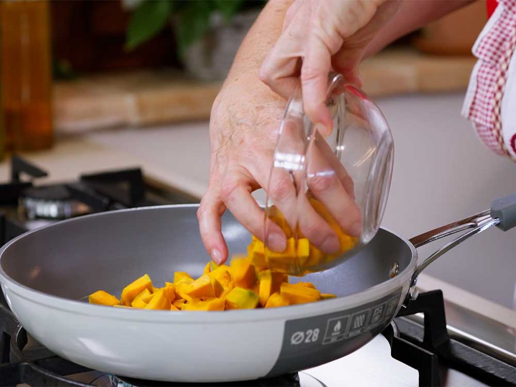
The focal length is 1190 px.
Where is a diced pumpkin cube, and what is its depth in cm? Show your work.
Position in the image: (205, 304)
Edge pixels: (182, 306), (225, 303)
Size in the image = sqrt((225 - 182)^2 + (306 - 303)^2) = 43 px
Physical size: about 2.7 cm
Distance = focal length * physical size / size in the image = 1190 * 2.7 / 43 = 74.7 cm
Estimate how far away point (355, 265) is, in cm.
90.0
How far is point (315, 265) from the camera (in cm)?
78.9
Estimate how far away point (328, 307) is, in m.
0.70
